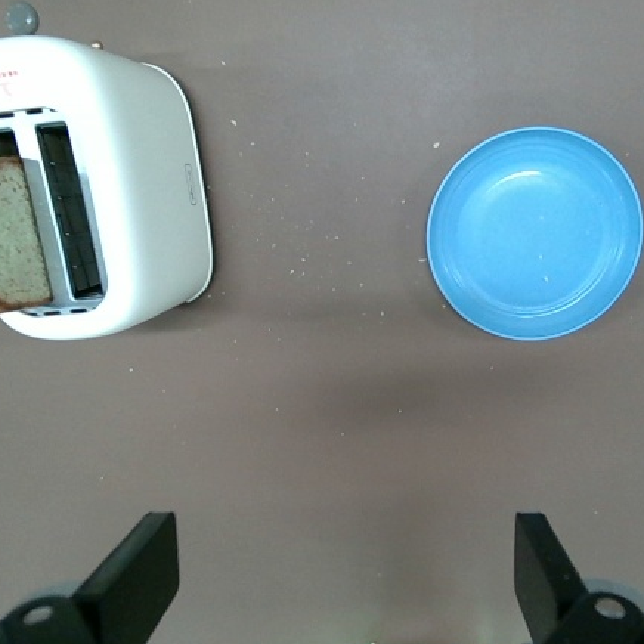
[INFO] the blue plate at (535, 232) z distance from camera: 0.549 m
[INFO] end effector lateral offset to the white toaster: Left: 0.178 m
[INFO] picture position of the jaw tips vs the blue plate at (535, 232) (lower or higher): Lower
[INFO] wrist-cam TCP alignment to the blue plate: Right: 0.154 m / up: 0.100 m
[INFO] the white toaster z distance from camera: 0.447 m
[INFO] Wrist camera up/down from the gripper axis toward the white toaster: Up
